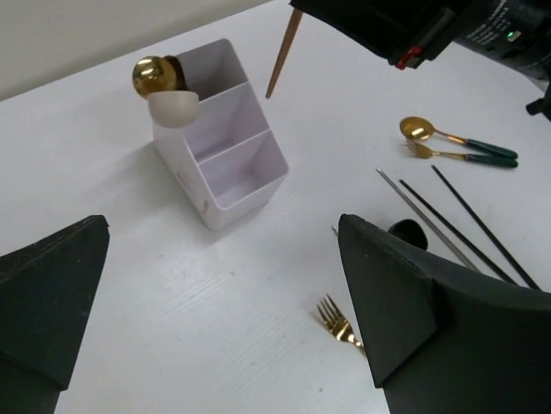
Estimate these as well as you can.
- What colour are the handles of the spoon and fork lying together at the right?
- Their handles are dark green.
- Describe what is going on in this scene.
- A white organizer with three compartments stands on a white table, with a few spoons in its back compartment. Forks, spoons and chopsticks lie on the right side of the table. Dark gripper parts show at the edges, and a brown stick points down from the black equipment at the top.
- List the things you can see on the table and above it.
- There is a compartmented organizer, spoons, forks, chopsticks, a brown stick and black robot equipment.
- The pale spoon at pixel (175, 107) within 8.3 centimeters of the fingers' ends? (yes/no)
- No.
